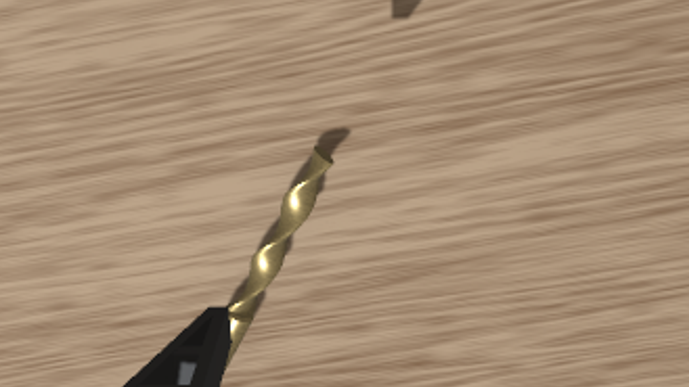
1. Exercise: find the lateral displacement from the fingertips to the drill bit. (in centimetres) Just the number. Positive means right.
-4.0
2. how far in front of the tool tip is the drill bit, along the approach
(in centimetres) Just the number.
4.3
